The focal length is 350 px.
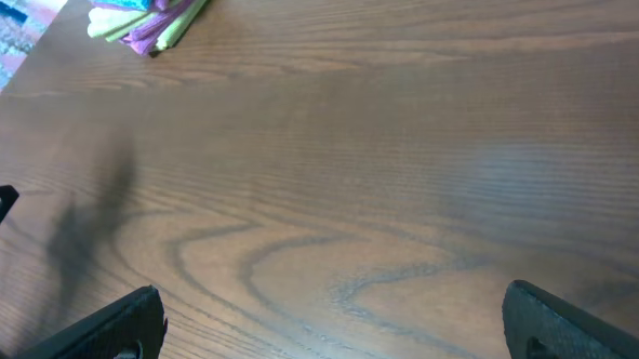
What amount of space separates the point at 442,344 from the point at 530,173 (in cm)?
13.4

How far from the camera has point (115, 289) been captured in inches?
14.40

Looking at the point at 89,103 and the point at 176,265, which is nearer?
the point at 176,265

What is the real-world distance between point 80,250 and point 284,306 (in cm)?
29.2

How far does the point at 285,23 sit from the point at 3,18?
967 mm

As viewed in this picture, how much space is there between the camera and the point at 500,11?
0.320 meters

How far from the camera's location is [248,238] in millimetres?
324

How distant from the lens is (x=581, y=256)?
21.2 centimetres

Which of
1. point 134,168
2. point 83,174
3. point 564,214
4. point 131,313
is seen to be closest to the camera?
point 131,313

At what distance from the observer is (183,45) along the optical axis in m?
0.528

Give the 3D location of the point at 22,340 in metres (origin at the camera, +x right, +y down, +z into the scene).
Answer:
(-0.329, 0.178, 0.390)

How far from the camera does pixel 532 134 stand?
0.259 m

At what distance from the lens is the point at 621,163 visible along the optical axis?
22.6 centimetres

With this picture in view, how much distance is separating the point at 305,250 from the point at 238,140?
158 mm

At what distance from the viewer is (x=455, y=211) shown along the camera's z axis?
0.843ft

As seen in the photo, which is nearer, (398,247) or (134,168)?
(398,247)

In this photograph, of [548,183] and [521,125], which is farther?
[521,125]

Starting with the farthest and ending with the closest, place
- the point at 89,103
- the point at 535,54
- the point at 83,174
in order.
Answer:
the point at 89,103, the point at 83,174, the point at 535,54

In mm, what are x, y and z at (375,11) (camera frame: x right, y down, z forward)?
(63, -187, 388)

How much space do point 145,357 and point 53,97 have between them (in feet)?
2.418

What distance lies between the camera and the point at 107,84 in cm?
57.6

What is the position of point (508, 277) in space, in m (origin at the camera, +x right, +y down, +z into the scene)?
(0.123, 0.064, 0.224)

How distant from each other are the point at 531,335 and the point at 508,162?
0.204 meters
